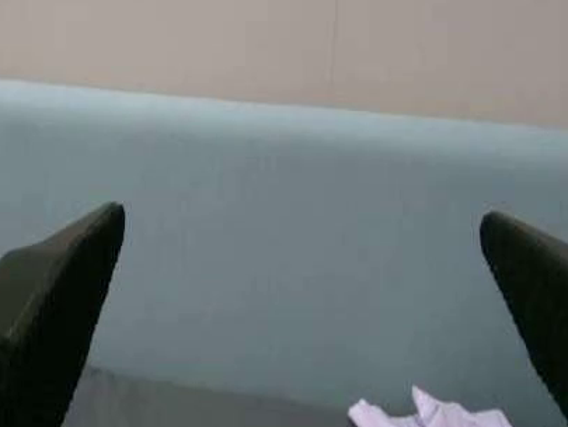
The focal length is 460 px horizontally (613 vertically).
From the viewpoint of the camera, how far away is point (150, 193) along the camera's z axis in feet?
2.60

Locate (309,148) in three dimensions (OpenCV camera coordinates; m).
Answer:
(0.041, -0.080, 0.763)

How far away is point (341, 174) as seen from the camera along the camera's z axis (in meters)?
0.77

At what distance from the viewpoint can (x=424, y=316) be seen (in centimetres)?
79.1

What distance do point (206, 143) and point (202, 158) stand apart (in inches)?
0.76

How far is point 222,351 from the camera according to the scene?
82.8 centimetres

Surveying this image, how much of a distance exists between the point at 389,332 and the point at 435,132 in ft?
0.86

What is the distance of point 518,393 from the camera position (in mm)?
801

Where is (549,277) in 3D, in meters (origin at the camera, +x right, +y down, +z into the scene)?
(0.060, 0.011, 0.106)

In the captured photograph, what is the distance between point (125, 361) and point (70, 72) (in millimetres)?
435

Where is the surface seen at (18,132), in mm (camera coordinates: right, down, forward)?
(-468, -107, 791)

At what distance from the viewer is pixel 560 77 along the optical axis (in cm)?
83.5

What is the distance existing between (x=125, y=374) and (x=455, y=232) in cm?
61.7

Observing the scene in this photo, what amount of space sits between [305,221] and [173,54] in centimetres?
35.1

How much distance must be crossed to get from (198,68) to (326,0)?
0.25 meters

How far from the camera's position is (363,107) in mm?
868

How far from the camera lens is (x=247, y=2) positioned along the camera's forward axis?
0.84m

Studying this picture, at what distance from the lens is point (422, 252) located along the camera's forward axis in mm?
775
